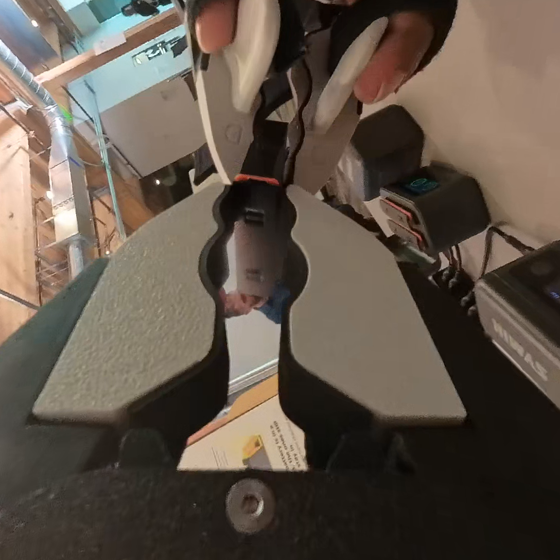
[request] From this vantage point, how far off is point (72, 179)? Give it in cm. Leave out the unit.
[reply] 443.3
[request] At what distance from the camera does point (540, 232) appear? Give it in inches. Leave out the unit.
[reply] 10.6
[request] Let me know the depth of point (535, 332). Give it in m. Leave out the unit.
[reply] 0.215
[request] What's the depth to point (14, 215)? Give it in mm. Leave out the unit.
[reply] 4131
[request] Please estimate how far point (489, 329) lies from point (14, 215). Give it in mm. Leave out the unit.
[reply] 4906
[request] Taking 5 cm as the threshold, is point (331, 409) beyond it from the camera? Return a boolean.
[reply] True
